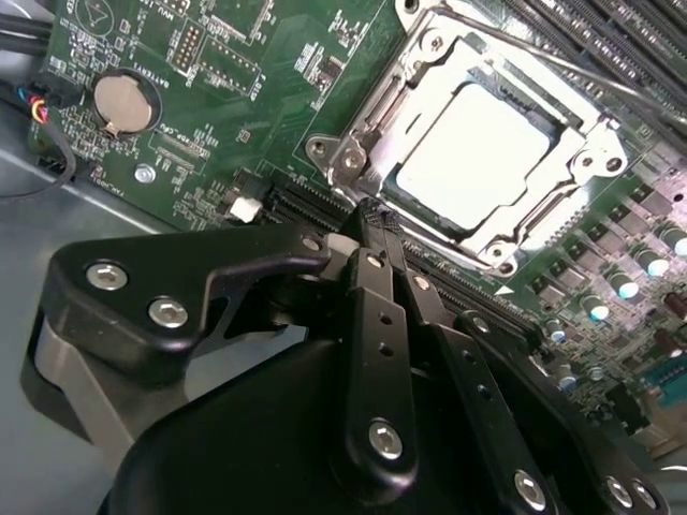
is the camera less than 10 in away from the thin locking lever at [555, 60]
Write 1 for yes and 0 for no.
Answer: 1
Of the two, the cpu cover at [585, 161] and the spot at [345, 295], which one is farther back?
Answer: cpu cover at [585, 161]
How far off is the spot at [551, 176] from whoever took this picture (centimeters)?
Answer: 15.3
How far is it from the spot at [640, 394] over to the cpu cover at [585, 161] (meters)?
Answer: 0.140
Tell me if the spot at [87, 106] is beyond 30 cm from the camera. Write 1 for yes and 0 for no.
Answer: 0
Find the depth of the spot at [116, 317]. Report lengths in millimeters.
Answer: 65
